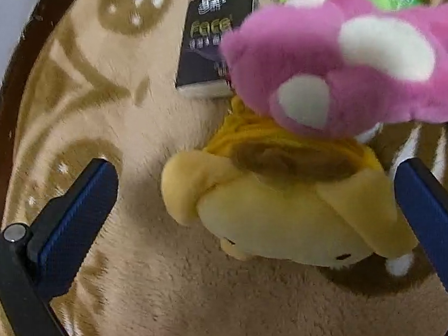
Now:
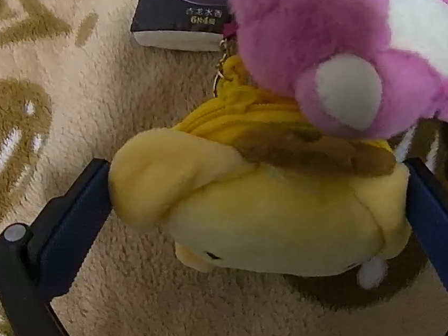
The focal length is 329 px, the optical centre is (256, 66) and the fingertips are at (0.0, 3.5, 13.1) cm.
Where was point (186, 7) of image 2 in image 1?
[213, 63]
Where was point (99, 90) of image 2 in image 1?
[159, 138]
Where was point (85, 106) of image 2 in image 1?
[149, 152]
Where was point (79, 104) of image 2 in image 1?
[144, 151]
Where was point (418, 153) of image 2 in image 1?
[423, 153]
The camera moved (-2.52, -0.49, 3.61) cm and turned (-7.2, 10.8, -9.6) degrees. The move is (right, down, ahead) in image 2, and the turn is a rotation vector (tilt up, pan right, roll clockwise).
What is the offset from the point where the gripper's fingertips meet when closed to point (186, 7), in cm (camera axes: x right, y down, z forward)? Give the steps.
Same point in image 1: (213, 63)
Lens distortion: small
Corrected for the turn = (213, 63) rotated by (7.2, -10.8, 9.6) degrees = (152, 7)
Shift in x = 152 - 186 = -34 px
Pixels from centre = 152 - 256 = -104 px
Depth = (focal length · move right - pixels from centre · move ahead) / shift = (329 · (-2.52) - (-104) · 3.61) / (-34) = (-829.08 - (-375.44)) / (-34) = -453.64 / (-34) = 13.3 cm
Right of the camera = (x - centre x) · depth / focal length = (186 - 256) · 13.3 / 329 = -2.8 cm
Down from the camera = (y - centre y) · depth / focal length = (7 - 66) · 13.3 / 329 = -2.4 cm
Offset = (right, down, depth) - fingertips = (-2.8, -2.4, 13.3) - (0.0, 3.5, 13.1) = (-2.8, -5.9, 0.2) cm
Is that point where the fingertips would close? no
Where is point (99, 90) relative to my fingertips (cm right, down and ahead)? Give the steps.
Same point in image 1: (159, 138)
Lens distortion: too large to triangulate
Estimated depth ≈ 15.3 cm
Right of the camera ≈ -7.9 cm
Down from the camera ≈ 1.2 cm
Offset = (right, down, depth) - fingertips = (-7.9, 1.2, 15.3) - (0.0, 3.5, 13.1) = (-7.9, -2.3, 2.2) cm
Is that point where the fingertips would close? no
